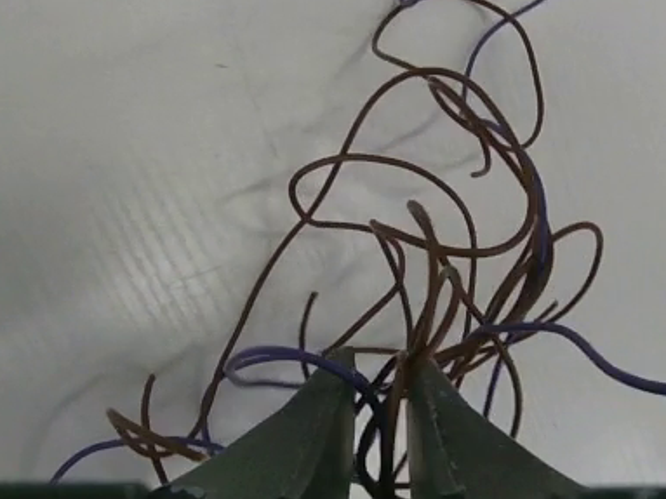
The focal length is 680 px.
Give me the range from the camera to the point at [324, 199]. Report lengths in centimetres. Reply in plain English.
In this image, the depth of the point at [324, 199] is roughly 20.9 cm.
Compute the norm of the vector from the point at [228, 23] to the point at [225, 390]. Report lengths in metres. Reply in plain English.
The point at [228, 23] and the point at [225, 390] sit about 0.107 m from each other.
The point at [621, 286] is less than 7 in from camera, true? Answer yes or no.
No
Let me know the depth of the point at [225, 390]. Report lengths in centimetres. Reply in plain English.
Relative to the camera, the point at [225, 390] sits at a depth of 19.4 cm.
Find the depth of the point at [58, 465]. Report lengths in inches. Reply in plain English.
The camera sees the point at [58, 465] at a depth of 7.0 in.
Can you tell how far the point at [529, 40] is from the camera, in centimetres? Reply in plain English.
In camera coordinates, the point at [529, 40] has a depth of 24.0 cm.
